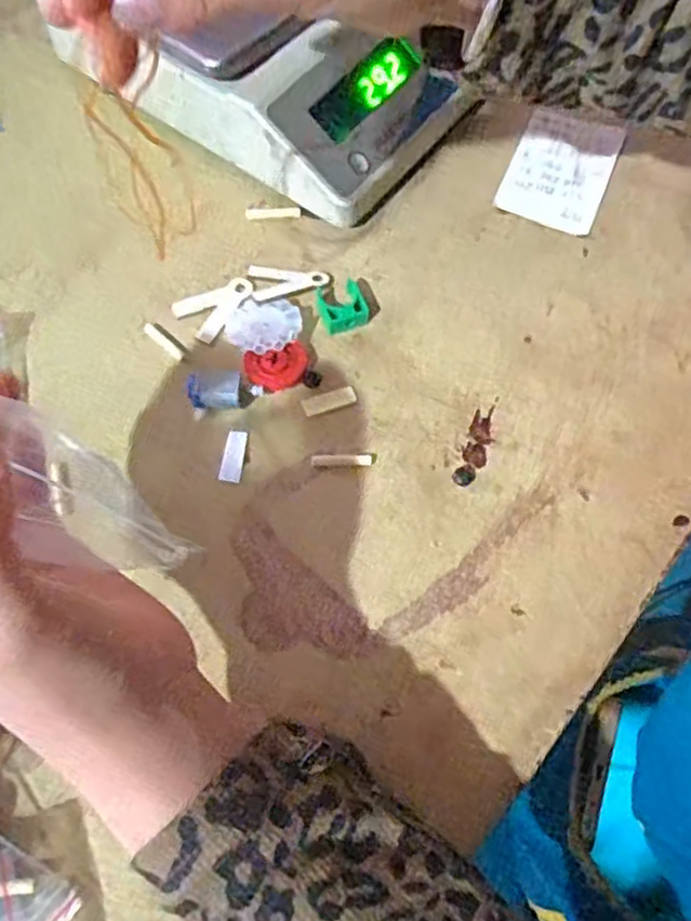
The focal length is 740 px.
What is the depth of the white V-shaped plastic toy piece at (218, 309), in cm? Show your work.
Opposite edges: (195, 337), (252, 282)
Real span ≈ 4.4 cm
Span in pixels = √((252 - 195)² + (337 - 282)²) = 79 px
Distance = focal length × real span / span in pixels = 740 × 4.4 / 79 = 41.2 cm
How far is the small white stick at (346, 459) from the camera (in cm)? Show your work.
Opposite edges: (310, 461), (374, 460)
Real span ≈ 3.2 cm
Span in pixels = √((374 - 310)² + (461 - 460)²) = 64 px
Distance = focal length × real span / span in pixels = 740 × 3.2 / 64 = 37.0 cm
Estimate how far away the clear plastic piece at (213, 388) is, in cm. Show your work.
Opposite edges: (185, 386), (242, 386)
Real span ≈ 2.9 cm
Span in pixels = 242 - 185 = 57 px
Distance = focal length × real span / span in pixels = 740 × 2.9 / 57 = 37.6 cm
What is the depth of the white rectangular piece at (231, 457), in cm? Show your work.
Opposite edges: (239, 430), (228, 483)
Real span ≈ 2.7 cm
Span in pixels = √((239 - 228)² + (483 - 430)²) = 54 px
Distance = focal length × real span / span in pixels = 740 × 2.7 / 54 = 37.0 cm
